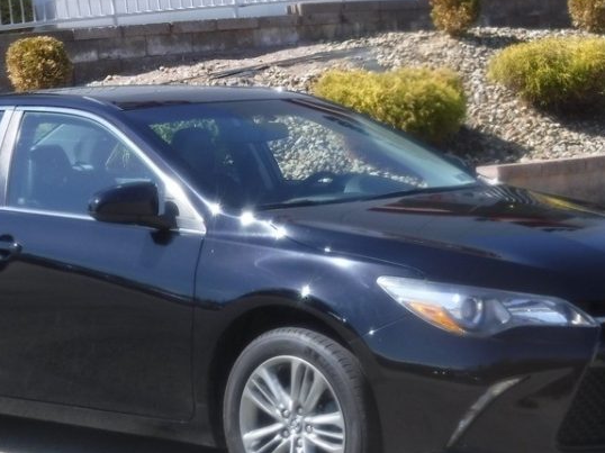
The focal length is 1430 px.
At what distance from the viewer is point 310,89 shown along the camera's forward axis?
1320 centimetres

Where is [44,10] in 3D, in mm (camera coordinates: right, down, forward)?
(-2865, -2397, 15695)

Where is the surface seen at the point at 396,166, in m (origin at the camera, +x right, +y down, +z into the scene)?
(0.40, -0.26, 6.16)

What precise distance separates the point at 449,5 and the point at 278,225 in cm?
1075

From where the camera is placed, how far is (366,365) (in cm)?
483

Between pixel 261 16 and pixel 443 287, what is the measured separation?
466 inches

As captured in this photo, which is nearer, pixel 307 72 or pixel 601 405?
pixel 601 405

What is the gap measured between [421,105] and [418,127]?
7.6 inches

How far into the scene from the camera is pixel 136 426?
18.0 ft

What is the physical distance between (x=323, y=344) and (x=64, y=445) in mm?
1999

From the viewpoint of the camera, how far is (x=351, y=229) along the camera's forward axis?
16.8 ft

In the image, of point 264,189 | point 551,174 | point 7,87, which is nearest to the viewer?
point 264,189

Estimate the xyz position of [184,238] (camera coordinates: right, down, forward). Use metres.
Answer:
(-0.44, 0.05, 5.37)

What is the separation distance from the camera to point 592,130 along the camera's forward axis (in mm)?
13390

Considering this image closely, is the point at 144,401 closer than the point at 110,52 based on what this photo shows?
Yes

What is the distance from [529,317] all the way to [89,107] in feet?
7.33

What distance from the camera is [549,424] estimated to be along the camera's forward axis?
15.3 ft

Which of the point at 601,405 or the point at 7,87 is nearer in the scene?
the point at 601,405

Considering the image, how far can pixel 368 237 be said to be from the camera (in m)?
5.04

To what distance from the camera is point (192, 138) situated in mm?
5825

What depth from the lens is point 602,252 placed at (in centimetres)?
503

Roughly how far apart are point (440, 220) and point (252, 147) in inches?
39.5

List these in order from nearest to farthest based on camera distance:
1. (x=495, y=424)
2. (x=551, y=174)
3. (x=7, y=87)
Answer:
(x=495, y=424) → (x=551, y=174) → (x=7, y=87)
